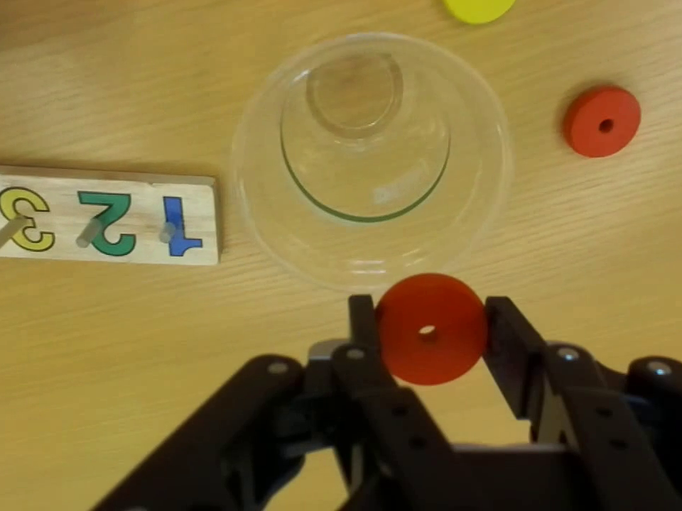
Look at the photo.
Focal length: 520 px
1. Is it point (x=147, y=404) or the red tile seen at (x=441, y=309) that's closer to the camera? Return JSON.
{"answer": "red tile seen at (x=441, y=309)"}
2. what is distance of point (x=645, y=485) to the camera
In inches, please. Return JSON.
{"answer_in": 3.0}
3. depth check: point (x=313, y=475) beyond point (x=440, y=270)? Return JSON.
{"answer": true}
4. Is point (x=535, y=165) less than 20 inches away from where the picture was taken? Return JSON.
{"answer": true}
